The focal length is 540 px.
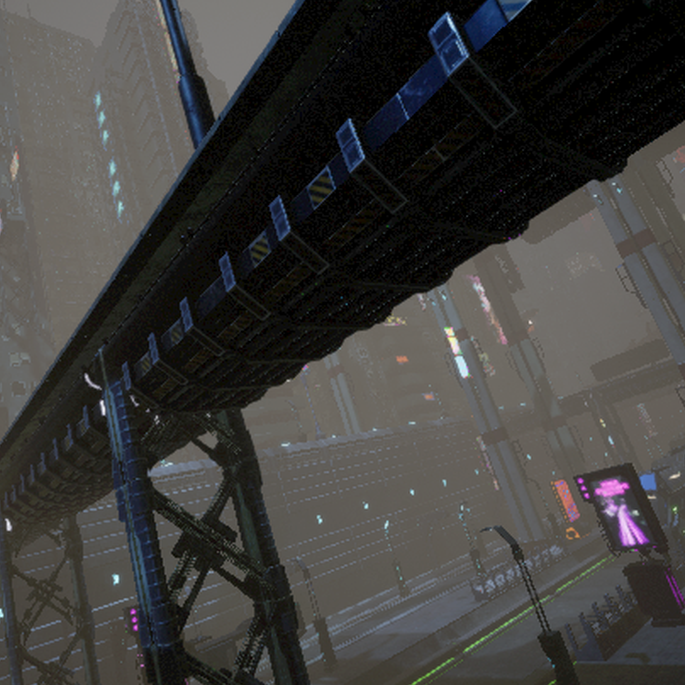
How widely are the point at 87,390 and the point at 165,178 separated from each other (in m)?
60.6

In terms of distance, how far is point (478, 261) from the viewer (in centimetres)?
5929

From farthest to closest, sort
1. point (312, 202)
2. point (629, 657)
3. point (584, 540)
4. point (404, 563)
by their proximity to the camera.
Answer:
point (404, 563)
point (584, 540)
point (629, 657)
point (312, 202)

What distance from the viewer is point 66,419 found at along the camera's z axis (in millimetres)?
13052

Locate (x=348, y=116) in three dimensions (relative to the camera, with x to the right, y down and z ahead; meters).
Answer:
(0.04, -2.46, 6.00)

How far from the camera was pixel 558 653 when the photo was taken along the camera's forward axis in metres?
15.9

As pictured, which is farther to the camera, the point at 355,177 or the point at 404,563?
the point at 404,563

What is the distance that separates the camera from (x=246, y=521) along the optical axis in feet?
39.5

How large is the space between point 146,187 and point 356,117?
2800 inches

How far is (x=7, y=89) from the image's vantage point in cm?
5955

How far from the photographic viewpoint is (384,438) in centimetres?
5573

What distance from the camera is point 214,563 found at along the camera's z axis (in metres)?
10.7

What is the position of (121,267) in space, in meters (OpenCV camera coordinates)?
(-3.65, -1.23, 8.60)

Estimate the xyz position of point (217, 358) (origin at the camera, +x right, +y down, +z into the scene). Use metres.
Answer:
(-2.12, 0.28, 8.95)

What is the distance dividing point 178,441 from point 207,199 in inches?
285

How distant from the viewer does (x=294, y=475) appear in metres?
45.9

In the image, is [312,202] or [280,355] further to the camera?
[280,355]

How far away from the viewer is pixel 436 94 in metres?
5.20

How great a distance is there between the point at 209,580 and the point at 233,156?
36.8 meters

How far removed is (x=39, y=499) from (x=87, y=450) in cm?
534

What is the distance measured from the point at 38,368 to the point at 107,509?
70.1 ft

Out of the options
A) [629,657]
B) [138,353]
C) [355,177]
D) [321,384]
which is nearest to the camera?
[355,177]

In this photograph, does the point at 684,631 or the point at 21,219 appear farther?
the point at 21,219
